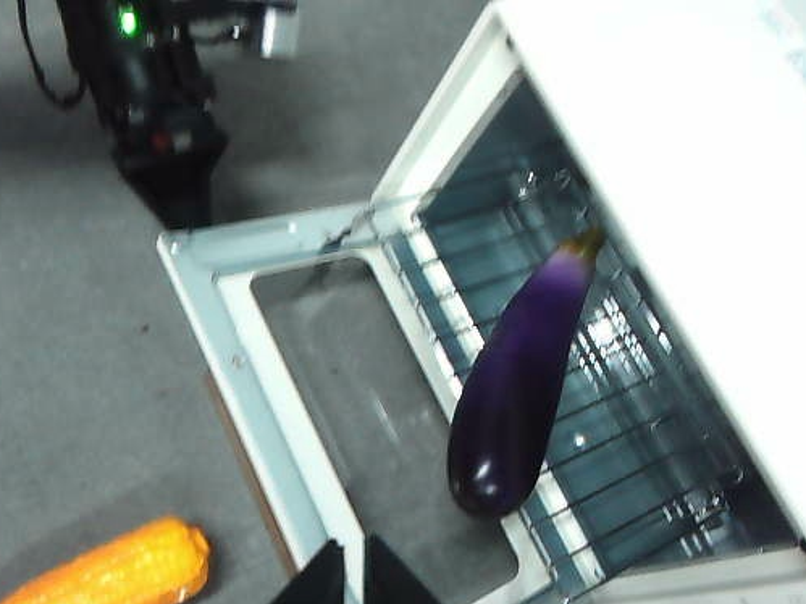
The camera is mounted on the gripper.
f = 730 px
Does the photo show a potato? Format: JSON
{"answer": false}
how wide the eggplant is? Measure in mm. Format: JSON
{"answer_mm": 48}
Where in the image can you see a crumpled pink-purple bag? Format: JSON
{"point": null}
